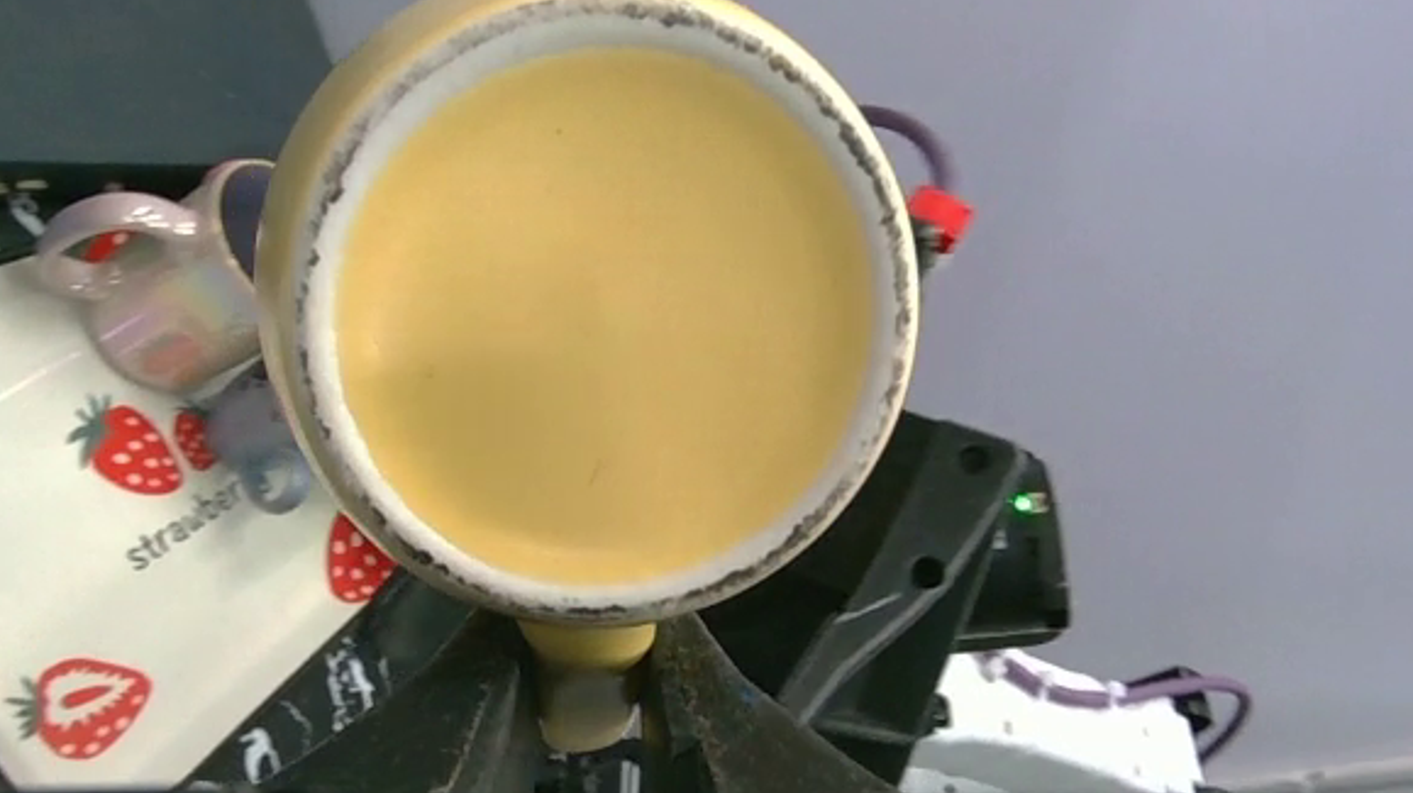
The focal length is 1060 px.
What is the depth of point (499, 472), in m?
0.094
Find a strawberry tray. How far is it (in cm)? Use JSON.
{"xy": [101, 601], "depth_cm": 51.4}
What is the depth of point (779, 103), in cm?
8.7
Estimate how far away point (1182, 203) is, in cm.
65.2
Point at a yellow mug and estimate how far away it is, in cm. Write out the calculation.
Location: (589, 254)
Edge pixels: (364, 43), (808, 540)
Apparent size = √((808 − 364)² + (540 − 43)²) = 666 px
Actual size ≈ 5.8 cm
Distance from the camera = focal length × actual size ÷ apparent size = 1060 × 5.8 ÷ 666 = 9.2 cm
